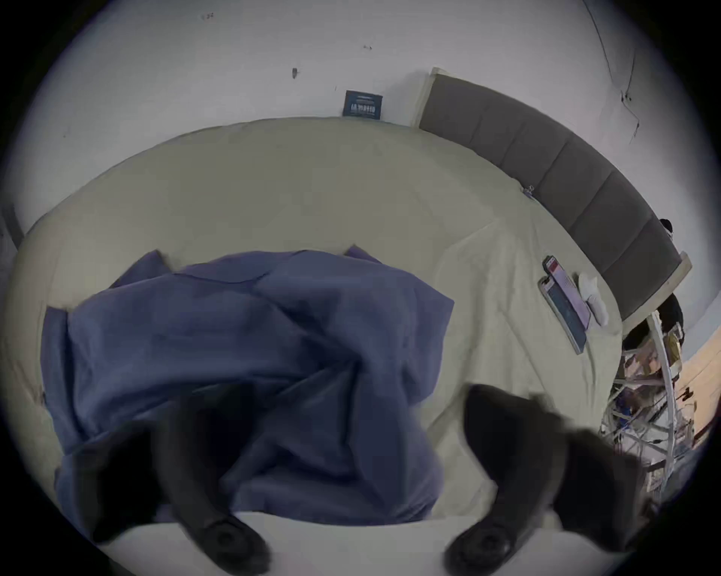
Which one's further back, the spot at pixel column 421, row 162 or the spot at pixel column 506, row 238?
the spot at pixel column 421, row 162

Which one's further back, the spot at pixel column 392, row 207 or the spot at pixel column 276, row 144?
the spot at pixel column 276, row 144

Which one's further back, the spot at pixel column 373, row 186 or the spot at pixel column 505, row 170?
the spot at pixel column 505, row 170

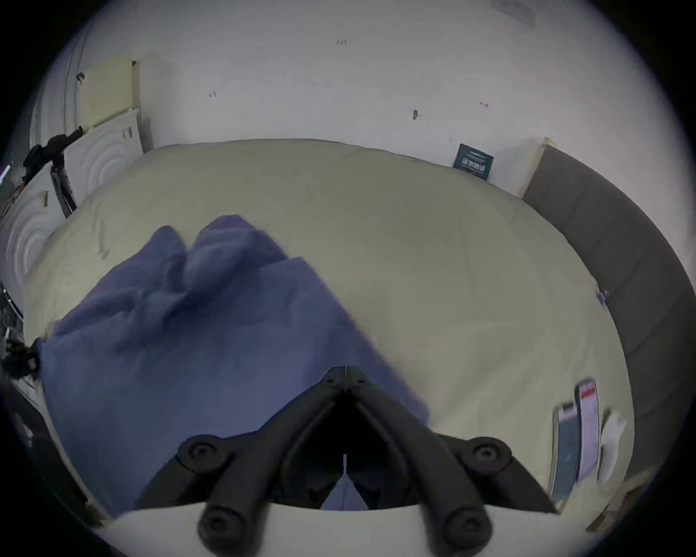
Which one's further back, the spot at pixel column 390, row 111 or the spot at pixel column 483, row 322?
the spot at pixel column 390, row 111

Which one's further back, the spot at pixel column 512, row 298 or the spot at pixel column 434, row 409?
the spot at pixel column 512, row 298

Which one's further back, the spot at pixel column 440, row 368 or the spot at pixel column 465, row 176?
the spot at pixel column 465, row 176

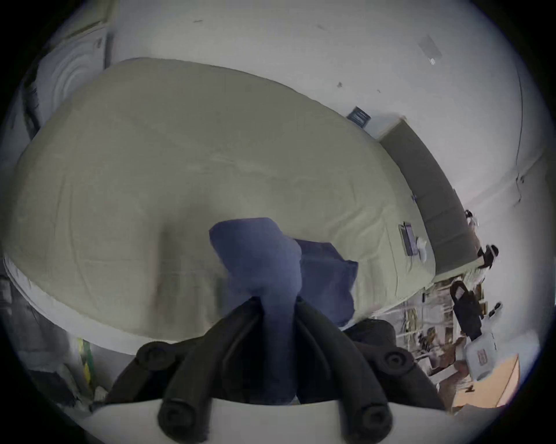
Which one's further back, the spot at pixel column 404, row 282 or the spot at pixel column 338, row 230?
the spot at pixel column 404, row 282

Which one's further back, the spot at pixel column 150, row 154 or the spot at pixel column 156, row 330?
the spot at pixel column 150, row 154

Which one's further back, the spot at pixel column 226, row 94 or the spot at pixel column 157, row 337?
the spot at pixel column 226, row 94

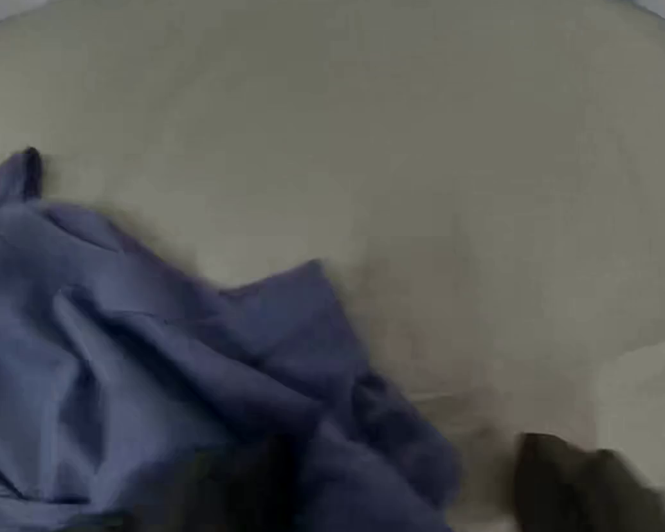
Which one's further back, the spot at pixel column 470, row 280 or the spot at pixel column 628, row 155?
the spot at pixel column 628, row 155

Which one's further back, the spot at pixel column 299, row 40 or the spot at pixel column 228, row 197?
the spot at pixel column 299, row 40

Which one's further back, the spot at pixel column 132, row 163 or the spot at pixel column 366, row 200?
the spot at pixel column 132, row 163

